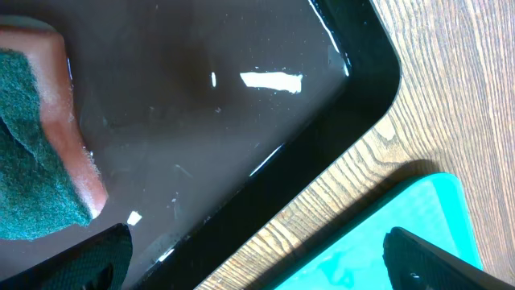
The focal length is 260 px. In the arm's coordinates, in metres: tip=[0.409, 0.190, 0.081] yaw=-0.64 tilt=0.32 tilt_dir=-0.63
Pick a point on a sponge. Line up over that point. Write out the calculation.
Sponge: pixel (33, 161)
Where the gripper would land: (215, 143)
Offset right in the image ≈ -0.085 m
Offset up in the image ≈ 0.014 m, ignoring height (the point only appears below the landing spot because of the viewpoint)
Image right, in the arm's axes = (cos(yaw), sin(yaw)) = (cos(-0.64), sin(-0.64)) = (0.802, -0.597)
Image up, in the arm's axes = (-sin(yaw), cos(yaw)) = (0.597, 0.802)
Move = offset right · image right + offset up · image up = -0.085 · (0.802, -0.597) + 0.014 · (0.597, 0.802) = (-0.060, 0.062) m
Goal = tip + move = (0.409, 0.190) + (-0.060, 0.062) = (0.349, 0.252) m
Length of the move = √((-0.060)² + 0.062²) = 0.086 m
Lined up to begin with (within 0.02 m)? 0.086 ≥ 0.02, so no
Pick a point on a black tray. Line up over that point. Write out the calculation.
Black tray: pixel (241, 145)
Where the gripper would land: (215, 143)
Offset right in the image ≈ 0.017 m
Offset up in the image ≈ -0.004 m
Image right, in the arm's axes = (cos(yaw), sin(yaw)) = (cos(-0.64), sin(-0.64)) = (0.802, -0.597)
Image up, in the arm's axes = (-sin(yaw), cos(yaw)) = (0.597, 0.802)
Move = offset right · image right + offset up · image up = 0.017 · (0.802, -0.597) + (-0.004) · (0.597, 0.802) = (0.011, -0.013) m
Goal = tip + move = (0.409, 0.190) + (0.011, -0.013) = (0.420, 0.177) m
Length of the move = √(0.011² + (-0.013)²) = 0.017 m
Lined up to begin with (within 0.02 m)? 0.017 < 0.02, so yes
